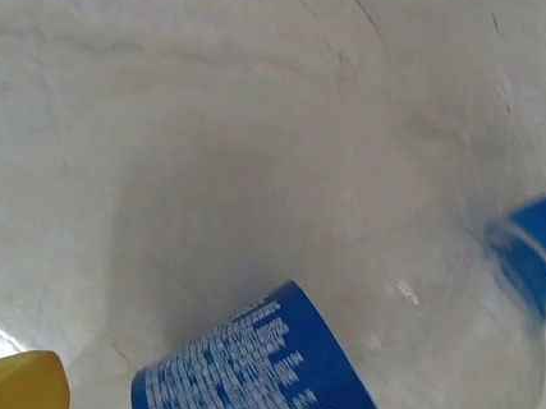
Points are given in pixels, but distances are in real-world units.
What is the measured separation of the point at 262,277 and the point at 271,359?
52 mm

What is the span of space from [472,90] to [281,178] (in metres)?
0.066

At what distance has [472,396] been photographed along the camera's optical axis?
6.09 inches

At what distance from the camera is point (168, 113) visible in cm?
14.1

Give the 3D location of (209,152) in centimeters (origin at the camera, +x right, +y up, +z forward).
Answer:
(-1.8, 1.5, 14.3)

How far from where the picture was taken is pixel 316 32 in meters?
0.144

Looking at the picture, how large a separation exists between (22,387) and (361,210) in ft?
0.316

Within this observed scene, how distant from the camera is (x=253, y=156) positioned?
0.144m

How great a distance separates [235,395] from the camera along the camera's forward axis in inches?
3.63

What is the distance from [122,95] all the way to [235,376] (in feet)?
0.276

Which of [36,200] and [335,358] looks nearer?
[335,358]

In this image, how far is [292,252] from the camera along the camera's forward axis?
0.481ft

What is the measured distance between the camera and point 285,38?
14.4 cm

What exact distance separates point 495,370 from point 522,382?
0.011 m

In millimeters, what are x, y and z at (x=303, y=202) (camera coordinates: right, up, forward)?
(9, 1, 146)

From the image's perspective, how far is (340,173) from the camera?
0.147 metres

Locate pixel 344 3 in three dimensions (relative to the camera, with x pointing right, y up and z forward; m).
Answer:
(0.021, 0.059, 0.145)

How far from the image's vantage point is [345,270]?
149mm

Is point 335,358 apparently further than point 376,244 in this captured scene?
No

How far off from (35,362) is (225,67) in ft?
0.292

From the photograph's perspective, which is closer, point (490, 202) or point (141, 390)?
point (141, 390)
